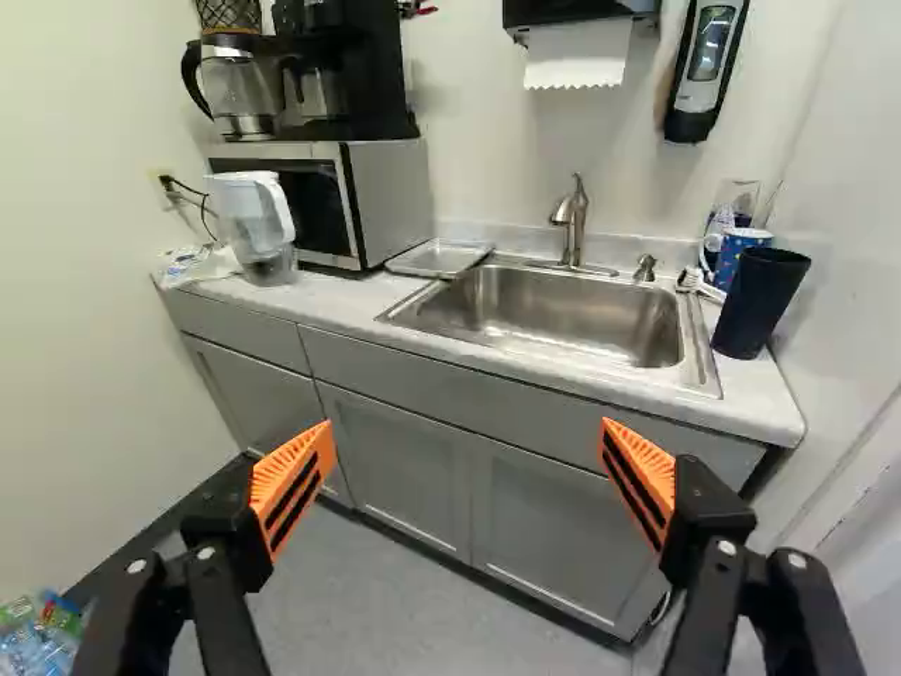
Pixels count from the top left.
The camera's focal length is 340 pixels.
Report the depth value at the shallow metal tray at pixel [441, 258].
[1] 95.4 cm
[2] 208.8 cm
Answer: [1] 95.4 cm
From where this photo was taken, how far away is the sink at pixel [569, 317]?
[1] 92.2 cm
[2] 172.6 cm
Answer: [1] 92.2 cm
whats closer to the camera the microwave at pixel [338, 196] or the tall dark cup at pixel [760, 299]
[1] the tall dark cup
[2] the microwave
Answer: [1] the tall dark cup
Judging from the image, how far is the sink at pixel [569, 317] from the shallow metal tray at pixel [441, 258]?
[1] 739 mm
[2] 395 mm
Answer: [2] 395 mm
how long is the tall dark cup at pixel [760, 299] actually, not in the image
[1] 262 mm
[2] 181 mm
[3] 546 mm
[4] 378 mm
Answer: [2] 181 mm
